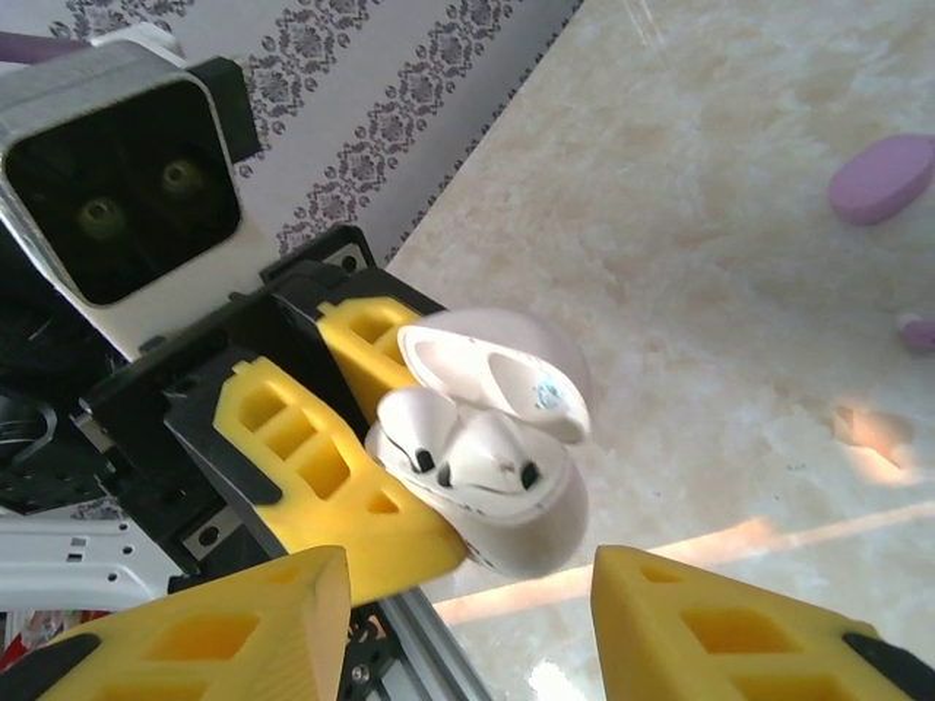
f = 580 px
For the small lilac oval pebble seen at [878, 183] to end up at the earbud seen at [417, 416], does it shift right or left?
left
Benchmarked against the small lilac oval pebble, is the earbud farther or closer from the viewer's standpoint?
closer
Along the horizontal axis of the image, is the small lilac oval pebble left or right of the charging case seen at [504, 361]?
right
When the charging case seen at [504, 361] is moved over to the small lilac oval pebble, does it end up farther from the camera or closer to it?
farther
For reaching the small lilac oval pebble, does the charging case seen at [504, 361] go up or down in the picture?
up
